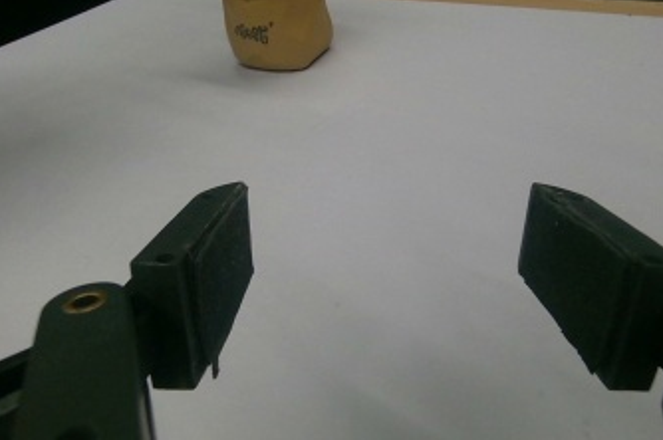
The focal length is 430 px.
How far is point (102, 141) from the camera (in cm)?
29.8
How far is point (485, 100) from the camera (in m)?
0.269
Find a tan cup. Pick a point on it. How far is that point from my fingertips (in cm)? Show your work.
Where the fingertips would meet: pixel (386, 227), depth ≈ 11.2 cm
Tan cup: pixel (278, 24), depth ≈ 31.1 cm
Forward = object depth - fingertip depth = 31.1 - 11.2 = 19.9 cm
Right of the fingertips ≈ -6.2 cm
Down from the fingertips ≈ -13.5 cm
Total distance = √(forward² + right² + down²) = √(19.9² + (-6.2)² + (-13.5)²) = 24.8 cm
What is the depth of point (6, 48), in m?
0.473
